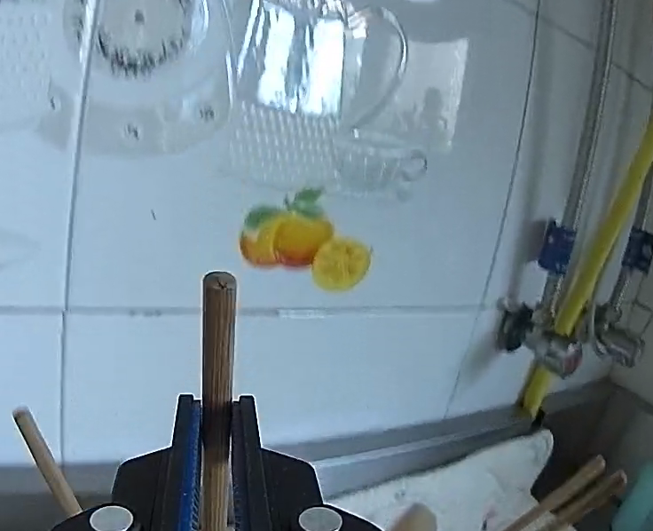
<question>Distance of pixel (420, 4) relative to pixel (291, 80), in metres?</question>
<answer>That's roughly 0.113 m.</answer>
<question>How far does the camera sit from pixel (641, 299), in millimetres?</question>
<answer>Maybe 630 mm.</answer>
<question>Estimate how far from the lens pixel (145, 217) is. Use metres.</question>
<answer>Roughly 0.286 m from the viewpoint.</answer>
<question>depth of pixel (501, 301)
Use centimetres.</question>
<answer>About 47.3 cm from the camera.</answer>
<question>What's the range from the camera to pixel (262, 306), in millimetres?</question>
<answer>It's roughly 344 mm from the lens.</answer>
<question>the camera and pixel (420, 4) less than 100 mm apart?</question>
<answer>Nope.</answer>
